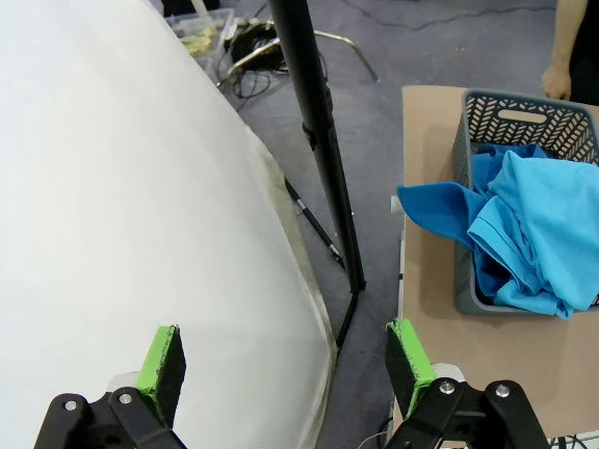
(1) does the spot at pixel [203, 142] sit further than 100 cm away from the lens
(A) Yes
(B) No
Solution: B
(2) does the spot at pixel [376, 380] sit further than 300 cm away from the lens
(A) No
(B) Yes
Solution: A
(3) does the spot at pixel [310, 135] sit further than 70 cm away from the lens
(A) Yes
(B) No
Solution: B
